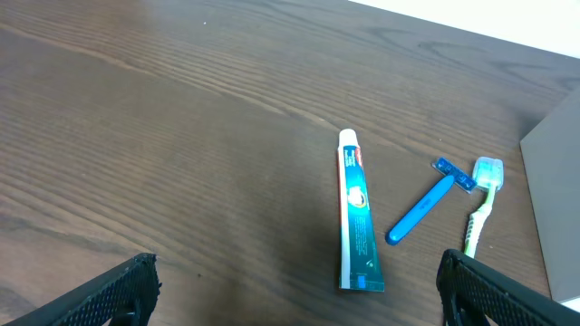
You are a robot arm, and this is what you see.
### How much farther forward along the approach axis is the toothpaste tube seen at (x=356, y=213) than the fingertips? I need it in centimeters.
12.1

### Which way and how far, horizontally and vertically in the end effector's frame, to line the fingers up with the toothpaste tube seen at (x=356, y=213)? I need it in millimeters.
51 to the right, then 65 down

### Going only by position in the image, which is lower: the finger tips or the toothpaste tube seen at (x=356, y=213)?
the finger tips

